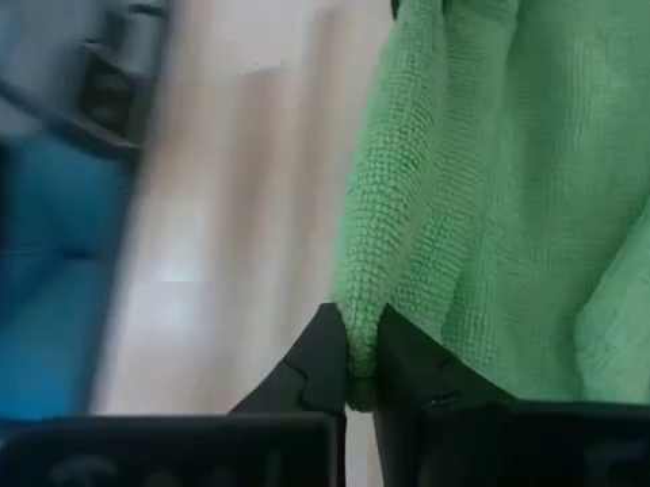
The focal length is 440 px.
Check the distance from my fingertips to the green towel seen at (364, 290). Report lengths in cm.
1.7 centimetres

